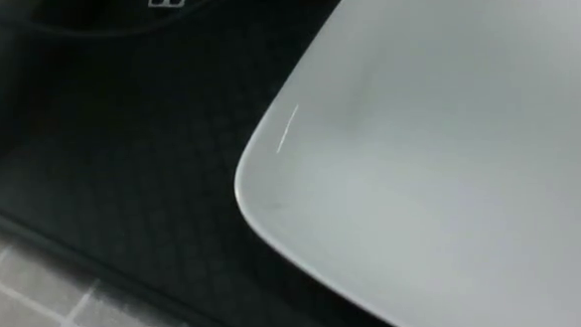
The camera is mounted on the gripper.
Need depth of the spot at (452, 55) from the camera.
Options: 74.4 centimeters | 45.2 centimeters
45.2 centimeters
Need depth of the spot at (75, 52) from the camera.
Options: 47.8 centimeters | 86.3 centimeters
47.8 centimeters
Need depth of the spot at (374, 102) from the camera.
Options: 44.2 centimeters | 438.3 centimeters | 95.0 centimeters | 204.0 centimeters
44.2 centimeters
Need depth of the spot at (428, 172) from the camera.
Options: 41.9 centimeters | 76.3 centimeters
41.9 centimeters
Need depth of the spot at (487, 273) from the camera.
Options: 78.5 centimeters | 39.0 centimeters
39.0 centimeters
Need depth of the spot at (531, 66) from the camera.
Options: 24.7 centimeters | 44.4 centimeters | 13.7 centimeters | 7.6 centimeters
44.4 centimeters
